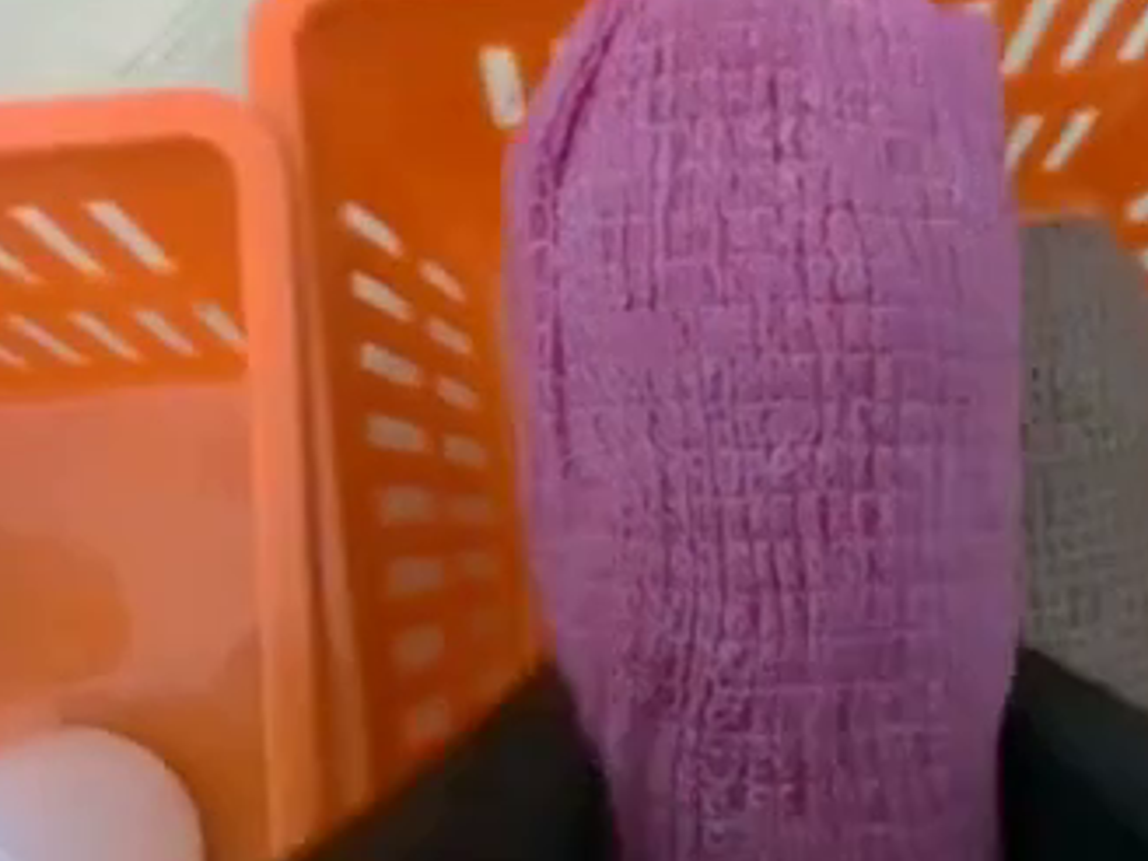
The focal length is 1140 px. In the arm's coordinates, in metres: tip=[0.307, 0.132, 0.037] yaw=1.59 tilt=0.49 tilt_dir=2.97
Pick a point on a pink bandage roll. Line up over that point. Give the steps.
Pink bandage roll: at (757, 407)
Going straight down, the gripper lands at: (782, 647)
Gap right in the image ≈ -0.009 m
Gap up in the image ≈ 0.017 m
Image right, in the arm's axes = (cos(yaw), sin(yaw)) = (cos(1.59), sin(1.59)) = (-0.019, 1.000)
Image up, in the arm's axes = (-sin(yaw), cos(yaw)) = (-1.000, -0.019)
Move = gap right × image right + gap up × image up = -0.009 × (-0.019, 1.000) + 0.017 × (-1.000, -0.019) = (-0.017, -0.009) m
Target = tip + move = (0.307, 0.132) + (-0.017, -0.009) = (0.290, 0.123) m
Distance to move = √((-0.017)² + (-0.009)²) = 0.019 m
Lined up to begin with (within 0.02 m)? 0.019 < 0.02, so yes
